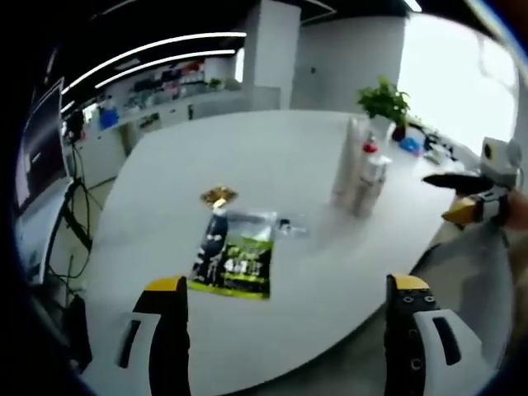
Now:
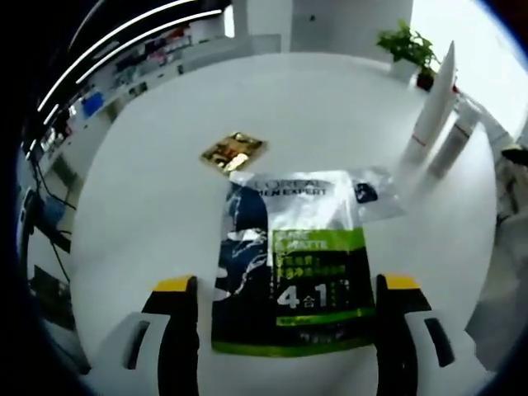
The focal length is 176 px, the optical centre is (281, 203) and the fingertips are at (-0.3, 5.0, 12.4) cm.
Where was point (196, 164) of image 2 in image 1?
[196, 201]
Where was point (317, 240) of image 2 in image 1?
[249, 243]
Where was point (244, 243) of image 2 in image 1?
[214, 240]
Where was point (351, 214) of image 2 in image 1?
[270, 234]
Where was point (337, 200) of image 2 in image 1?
[265, 226]
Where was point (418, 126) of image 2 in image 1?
[335, 182]
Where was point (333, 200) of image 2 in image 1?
[263, 226]
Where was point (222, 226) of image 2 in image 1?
[205, 232]
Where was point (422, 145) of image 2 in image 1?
[339, 195]
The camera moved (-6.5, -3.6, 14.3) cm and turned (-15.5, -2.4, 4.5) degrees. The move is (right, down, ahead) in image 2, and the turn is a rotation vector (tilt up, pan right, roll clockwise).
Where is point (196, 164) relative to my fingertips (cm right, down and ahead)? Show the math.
In image 1: (196, 201)
Lens distortion: small
Corrected for the turn = (196, 201) rotated by (15.5, 2.4, -4.5) degrees = (200, 159)
Parallax in y = 159 − 164 = -5 px, too small to triangulate
Depth ≈ 18.8 cm
Right of the camera ≈ -10.0 cm
Down from the camera ≈ -4.6 cm
Offset = (right, down, depth) − fingertips = (-10.0, -4.6, 18.8) − (-0.3, 5.0, 12.4) = (-9.7, -9.6, 6.4) cm
Is that point where the fingertips would close? no
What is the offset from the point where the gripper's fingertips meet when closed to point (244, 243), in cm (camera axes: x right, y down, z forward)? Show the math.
In image 1: (214, 240)
Lens distortion: too large to triangulate
Depth ≈ 13.0 cm
Right of the camera ≈ -2.8 cm
Down from the camera ≈ 3.1 cm
Offset = (right, down, depth) − fingertips = (-2.8, 3.1, 13.0) − (-0.3, 5.0, 12.4) = (-2.5, -1.9, 0.6) cm
Is that point where the fingertips would close? no
